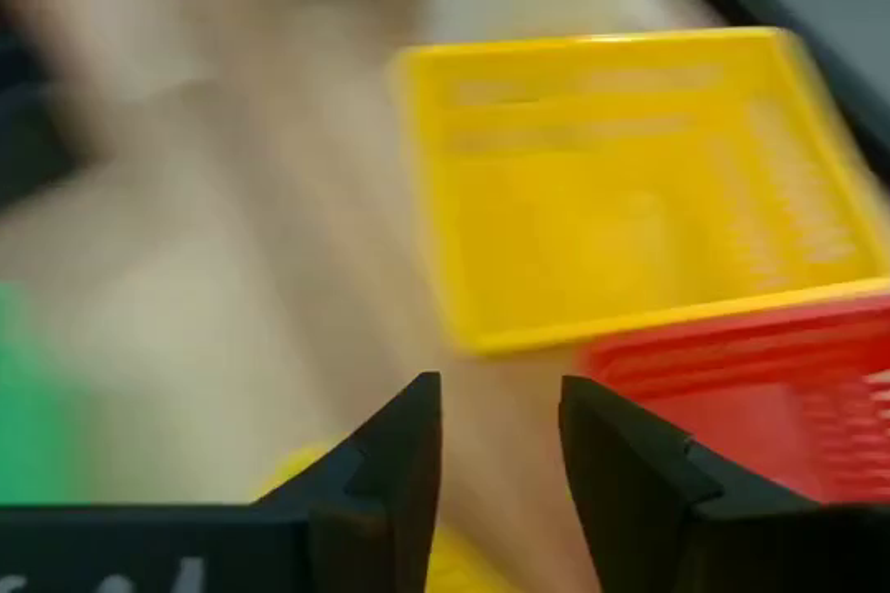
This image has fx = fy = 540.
Is the gripper to the left or right of the yellow basket at (641, 170) in the image?
left
what sideways direction should the green basket at (4, 438) move in to be centred in the image horizontally?
right
The green basket at (4, 438) won't move. To reach it, does the yellow basket at (641, 170) go up or down in the image?
down
